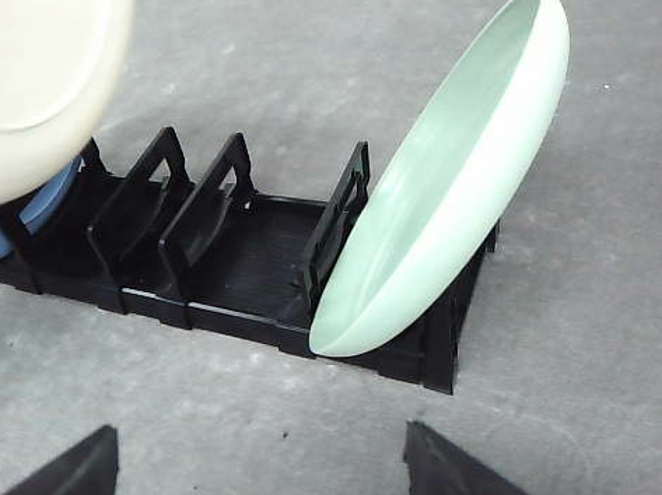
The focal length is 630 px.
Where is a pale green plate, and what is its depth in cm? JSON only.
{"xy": [407, 217], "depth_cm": 37.8}
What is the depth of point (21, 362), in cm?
43.2
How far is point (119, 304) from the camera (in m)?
0.430
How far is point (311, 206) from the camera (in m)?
0.438
